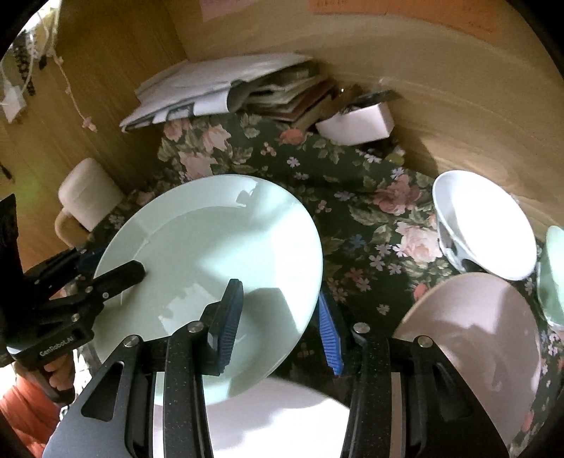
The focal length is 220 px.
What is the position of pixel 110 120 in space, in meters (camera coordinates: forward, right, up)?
(0.233, -0.262, 0.177)

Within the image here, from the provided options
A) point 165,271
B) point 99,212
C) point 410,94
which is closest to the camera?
point 165,271

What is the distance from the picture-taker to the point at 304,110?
0.608 ft

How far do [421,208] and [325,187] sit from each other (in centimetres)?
11.7

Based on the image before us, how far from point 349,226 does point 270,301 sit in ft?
0.419

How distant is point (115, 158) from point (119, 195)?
7.2 cm

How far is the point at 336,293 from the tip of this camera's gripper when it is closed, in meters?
0.071

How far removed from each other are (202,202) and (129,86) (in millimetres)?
284

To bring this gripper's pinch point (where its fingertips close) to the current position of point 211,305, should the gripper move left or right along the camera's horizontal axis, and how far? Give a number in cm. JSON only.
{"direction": "left", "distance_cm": 3.0}

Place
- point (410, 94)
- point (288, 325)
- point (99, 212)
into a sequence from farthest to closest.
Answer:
point (99, 212) > point (410, 94) > point (288, 325)

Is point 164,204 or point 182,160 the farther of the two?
point 182,160

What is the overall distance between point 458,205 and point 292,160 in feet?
0.657

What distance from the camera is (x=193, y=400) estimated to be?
1.64 inches

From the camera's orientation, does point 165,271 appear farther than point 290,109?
No

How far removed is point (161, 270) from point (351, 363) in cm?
14.6

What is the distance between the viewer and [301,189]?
0.826ft

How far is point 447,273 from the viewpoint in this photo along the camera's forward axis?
0.158 metres

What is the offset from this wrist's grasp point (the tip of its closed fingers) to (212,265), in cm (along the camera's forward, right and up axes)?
(1.8, -4.6, 1.4)

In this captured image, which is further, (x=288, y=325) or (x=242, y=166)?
(x=242, y=166)

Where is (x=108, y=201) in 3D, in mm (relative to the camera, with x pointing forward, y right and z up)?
(235, -234, 44)

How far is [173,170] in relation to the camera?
0.276m

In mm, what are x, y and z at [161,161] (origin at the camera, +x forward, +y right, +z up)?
(263, -161, 100)

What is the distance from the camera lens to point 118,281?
0.415 feet

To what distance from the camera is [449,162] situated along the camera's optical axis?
196 millimetres

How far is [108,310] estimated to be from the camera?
0.126 metres

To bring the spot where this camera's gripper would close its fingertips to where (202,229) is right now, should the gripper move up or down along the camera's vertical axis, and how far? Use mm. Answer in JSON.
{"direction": "up", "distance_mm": 39}

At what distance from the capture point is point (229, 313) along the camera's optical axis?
0.086 m
